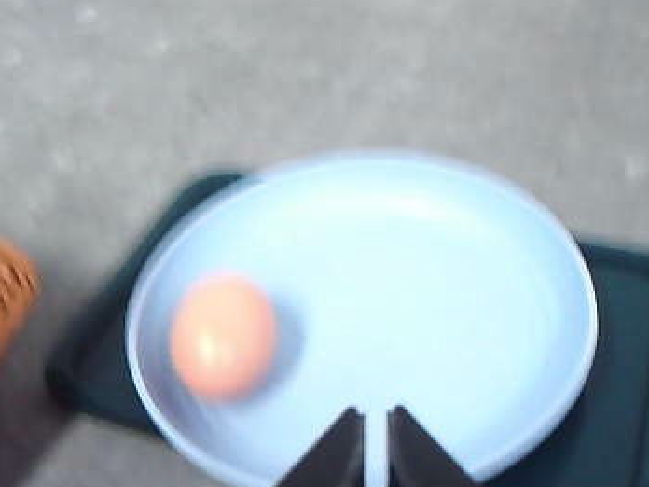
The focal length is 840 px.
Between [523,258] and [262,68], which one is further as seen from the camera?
[262,68]

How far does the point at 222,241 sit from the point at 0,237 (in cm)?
13.3

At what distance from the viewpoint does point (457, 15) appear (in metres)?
0.59

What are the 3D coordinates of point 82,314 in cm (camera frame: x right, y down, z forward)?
(-11.4, 3.3, 40.7)

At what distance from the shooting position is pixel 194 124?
521mm

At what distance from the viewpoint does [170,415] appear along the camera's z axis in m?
0.33

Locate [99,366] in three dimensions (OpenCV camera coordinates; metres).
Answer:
(-0.100, 0.055, 0.386)

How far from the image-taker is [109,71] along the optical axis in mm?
573

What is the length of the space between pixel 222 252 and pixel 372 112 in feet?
0.51

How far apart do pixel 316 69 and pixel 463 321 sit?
242mm

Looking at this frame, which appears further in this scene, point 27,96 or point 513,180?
point 27,96

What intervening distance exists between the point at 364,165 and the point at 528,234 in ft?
0.30

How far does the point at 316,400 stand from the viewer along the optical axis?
0.35m

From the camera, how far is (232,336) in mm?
339

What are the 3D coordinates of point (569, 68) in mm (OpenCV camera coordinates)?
(157, -112, 531)

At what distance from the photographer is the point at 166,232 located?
0.44m

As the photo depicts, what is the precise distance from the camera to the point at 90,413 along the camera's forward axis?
0.37 m

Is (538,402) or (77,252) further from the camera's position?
(77,252)

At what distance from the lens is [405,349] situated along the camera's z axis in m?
0.37

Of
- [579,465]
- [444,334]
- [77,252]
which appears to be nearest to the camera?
[579,465]

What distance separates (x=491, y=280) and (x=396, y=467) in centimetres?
29.7

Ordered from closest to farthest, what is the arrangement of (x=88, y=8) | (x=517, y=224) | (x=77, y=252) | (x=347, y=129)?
1. (x=517, y=224)
2. (x=77, y=252)
3. (x=347, y=129)
4. (x=88, y=8)

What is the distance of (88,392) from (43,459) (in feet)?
0.10
